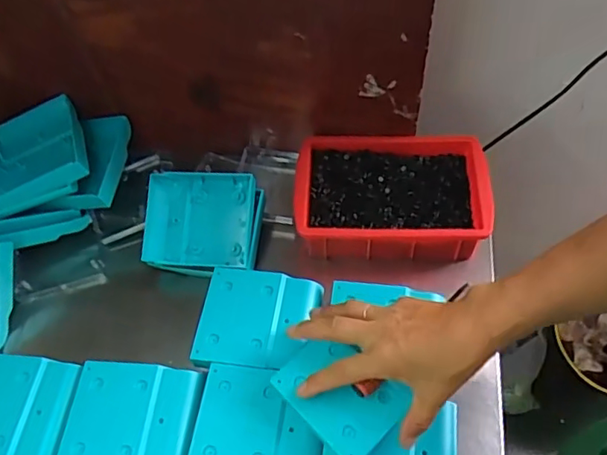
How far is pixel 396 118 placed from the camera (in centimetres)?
60.3

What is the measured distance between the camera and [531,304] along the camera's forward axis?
39.2 cm

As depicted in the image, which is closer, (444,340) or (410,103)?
(444,340)

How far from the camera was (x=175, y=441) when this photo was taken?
47.7 cm

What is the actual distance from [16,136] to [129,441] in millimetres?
372

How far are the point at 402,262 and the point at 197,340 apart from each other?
0.240 metres

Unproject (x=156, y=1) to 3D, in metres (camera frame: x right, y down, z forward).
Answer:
(-0.133, -0.204, 0.505)

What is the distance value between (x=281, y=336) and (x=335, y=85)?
263 mm

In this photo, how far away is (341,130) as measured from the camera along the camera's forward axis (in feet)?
2.050

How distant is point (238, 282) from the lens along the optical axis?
0.559 metres

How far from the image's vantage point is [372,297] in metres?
0.538

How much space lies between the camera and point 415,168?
2.061 feet

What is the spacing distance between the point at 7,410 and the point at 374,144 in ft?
1.511

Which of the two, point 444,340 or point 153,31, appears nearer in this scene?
point 444,340

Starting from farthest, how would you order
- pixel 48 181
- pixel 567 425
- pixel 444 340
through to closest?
pixel 567 425 > pixel 48 181 > pixel 444 340

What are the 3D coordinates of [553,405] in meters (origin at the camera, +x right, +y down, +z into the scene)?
(0.578, 0.412, 1.238)

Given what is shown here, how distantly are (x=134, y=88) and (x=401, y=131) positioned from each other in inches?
11.82

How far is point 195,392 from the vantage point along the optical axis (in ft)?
1.645

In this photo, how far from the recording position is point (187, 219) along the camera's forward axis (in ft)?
2.003

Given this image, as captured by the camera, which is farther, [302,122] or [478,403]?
[302,122]

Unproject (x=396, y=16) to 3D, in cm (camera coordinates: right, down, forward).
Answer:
(8.3, -18.8, 49.5)

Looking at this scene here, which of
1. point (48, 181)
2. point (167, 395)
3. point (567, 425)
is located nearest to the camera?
point (167, 395)

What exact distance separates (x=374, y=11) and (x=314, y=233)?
215 millimetres
